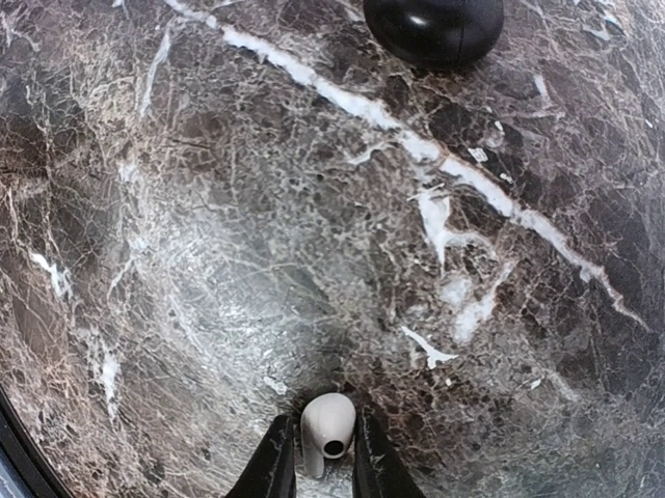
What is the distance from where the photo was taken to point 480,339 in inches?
3.61

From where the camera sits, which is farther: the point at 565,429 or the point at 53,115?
the point at 53,115

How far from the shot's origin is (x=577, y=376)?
0.286 ft

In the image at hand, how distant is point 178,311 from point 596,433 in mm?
147

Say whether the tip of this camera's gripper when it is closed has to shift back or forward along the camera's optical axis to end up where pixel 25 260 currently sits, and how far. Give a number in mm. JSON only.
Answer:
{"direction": "forward", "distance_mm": 21}

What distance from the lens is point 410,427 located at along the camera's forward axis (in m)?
0.095

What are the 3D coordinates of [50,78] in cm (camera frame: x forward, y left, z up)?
(11.3, 12.1, 7.6)

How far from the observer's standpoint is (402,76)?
0.307ft

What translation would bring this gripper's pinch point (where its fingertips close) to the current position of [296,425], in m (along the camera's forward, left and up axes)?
(0.007, 0.008, -0.002)

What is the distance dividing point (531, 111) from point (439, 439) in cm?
10.3

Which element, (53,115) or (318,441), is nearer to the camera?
(318,441)

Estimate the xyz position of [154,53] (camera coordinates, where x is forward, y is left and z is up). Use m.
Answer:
(0.105, 0.060, 0.071)

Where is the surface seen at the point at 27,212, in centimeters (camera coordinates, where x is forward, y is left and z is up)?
(11.4, 12.5, 1.6)

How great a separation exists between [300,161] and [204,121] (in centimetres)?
3.4

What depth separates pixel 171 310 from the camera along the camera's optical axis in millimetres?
104

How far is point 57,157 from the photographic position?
111mm

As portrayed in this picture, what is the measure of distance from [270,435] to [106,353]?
0.072 m

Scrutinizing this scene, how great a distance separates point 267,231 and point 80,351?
0.293 feet

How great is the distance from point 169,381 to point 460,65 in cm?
13.0

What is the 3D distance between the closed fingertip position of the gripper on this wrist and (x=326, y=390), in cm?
1.2

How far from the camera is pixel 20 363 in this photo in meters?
0.117

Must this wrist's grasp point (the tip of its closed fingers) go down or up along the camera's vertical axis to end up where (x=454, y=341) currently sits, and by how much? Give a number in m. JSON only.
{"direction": "up", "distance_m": 0.026}

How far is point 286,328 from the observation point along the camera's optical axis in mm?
99

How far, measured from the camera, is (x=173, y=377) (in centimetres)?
10.5

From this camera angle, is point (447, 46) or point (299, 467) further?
point (299, 467)
